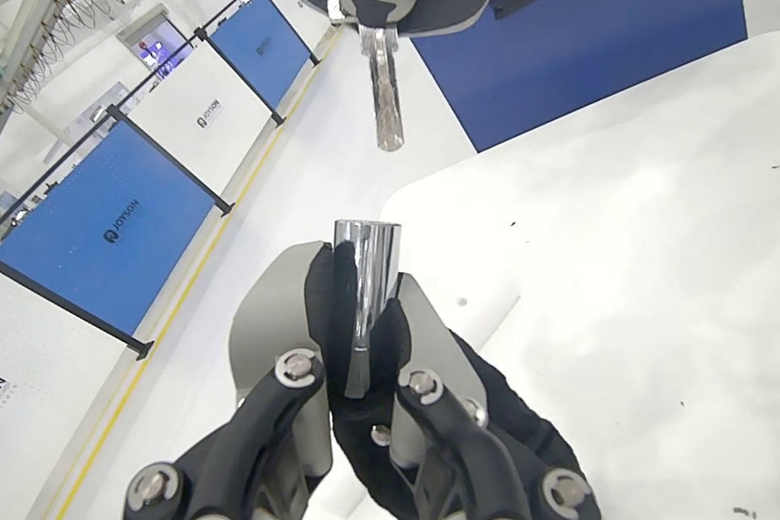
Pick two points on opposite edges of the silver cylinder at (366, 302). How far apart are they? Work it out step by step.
Real size ≈ 4.6 cm
Endpoints: (366, 221), (366, 391)
Size in the image = 391 - 221 = 170 px
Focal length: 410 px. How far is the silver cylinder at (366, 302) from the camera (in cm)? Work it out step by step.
Depth = focal length · real size / size in the image = 410 · 4.6 / 170 = 11.1 cm
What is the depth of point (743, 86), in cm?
41.3
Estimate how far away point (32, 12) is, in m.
4.30
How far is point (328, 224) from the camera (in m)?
2.26
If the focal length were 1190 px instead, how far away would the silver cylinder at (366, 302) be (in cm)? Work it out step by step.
Depth = focal length · real size / size in the image = 1190 · 4.6 / 170 = 32.2 cm
